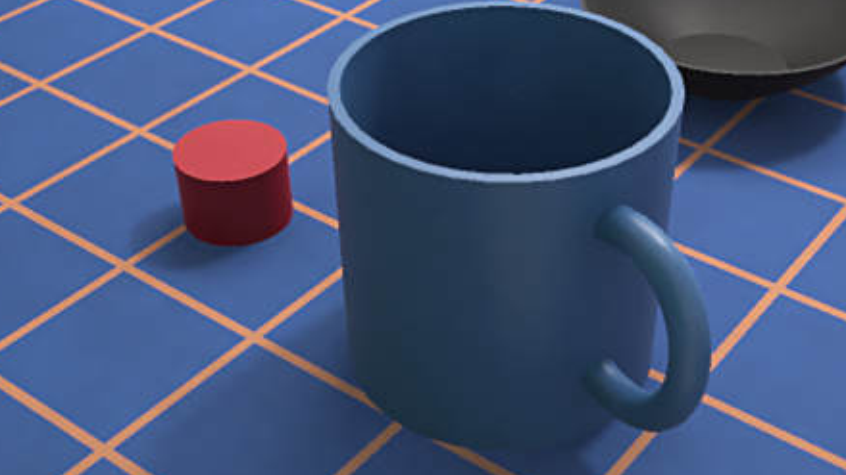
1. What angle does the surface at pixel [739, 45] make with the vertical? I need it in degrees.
Approximately 88 degrees
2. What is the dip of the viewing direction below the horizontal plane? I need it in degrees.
Approximately 37 degrees
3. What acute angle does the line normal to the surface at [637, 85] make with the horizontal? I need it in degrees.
Approximately 0 degrees
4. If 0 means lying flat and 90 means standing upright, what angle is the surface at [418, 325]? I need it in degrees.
Approximately 90 degrees
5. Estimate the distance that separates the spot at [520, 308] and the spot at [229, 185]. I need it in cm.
Approximately 12.8 centimetres
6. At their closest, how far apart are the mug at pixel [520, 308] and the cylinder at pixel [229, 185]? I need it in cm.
Approximately 4.4 centimetres
